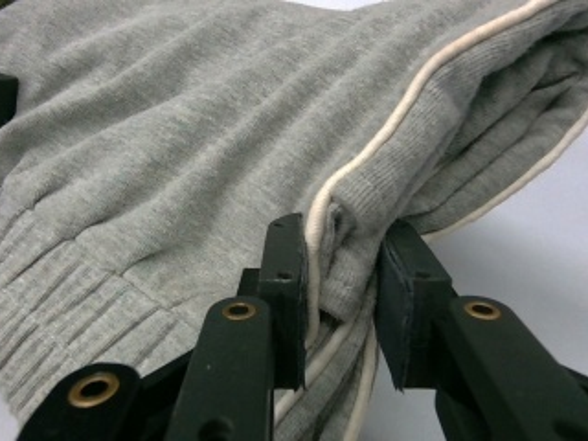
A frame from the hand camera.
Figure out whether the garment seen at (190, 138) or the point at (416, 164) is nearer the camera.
point at (416, 164)

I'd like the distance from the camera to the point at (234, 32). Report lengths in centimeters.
15

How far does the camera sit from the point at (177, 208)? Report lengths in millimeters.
118

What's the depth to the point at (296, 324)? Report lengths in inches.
3

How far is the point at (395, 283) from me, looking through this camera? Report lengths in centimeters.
8

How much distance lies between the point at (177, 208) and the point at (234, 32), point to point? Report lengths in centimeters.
7

